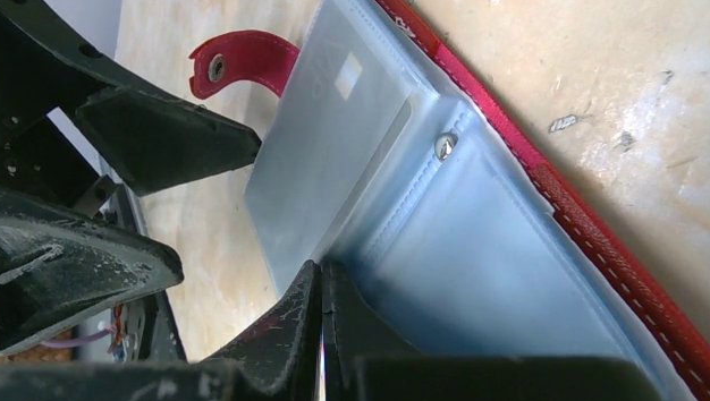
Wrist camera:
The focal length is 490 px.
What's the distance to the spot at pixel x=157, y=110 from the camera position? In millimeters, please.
~184mm
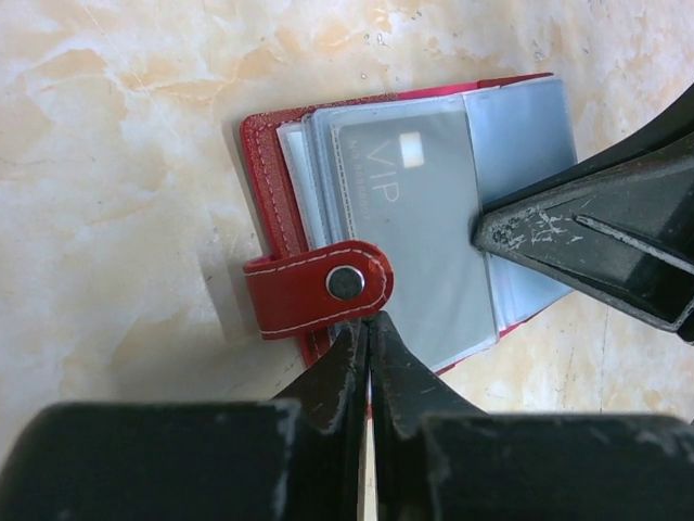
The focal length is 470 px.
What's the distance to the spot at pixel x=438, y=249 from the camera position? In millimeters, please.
~166mm
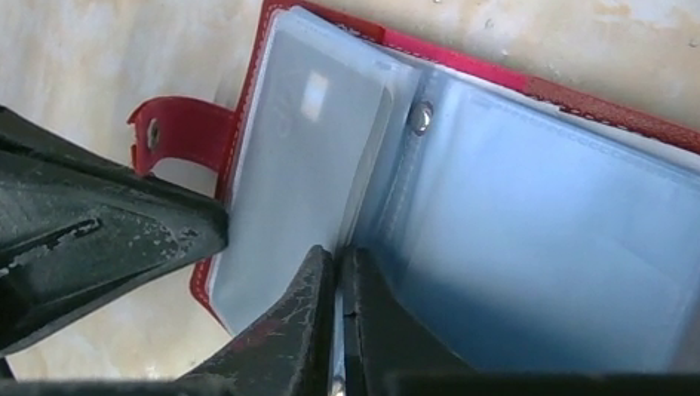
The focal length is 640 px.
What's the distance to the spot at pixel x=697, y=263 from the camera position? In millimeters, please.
~94mm
